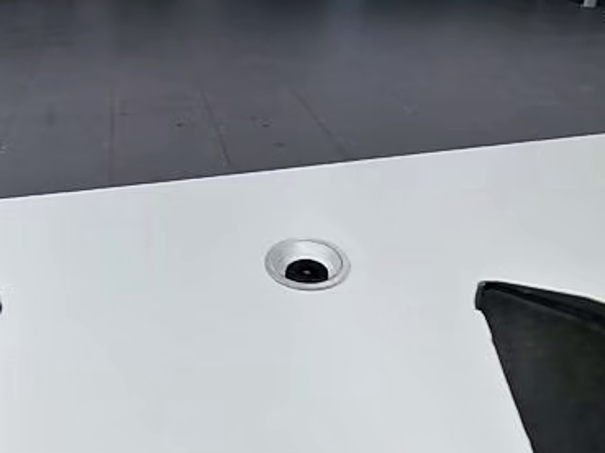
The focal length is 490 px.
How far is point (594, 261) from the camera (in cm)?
36.9
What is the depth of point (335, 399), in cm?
27.2
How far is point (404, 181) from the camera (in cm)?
46.8
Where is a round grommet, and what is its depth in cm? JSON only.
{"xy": [299, 263], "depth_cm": 37.2}
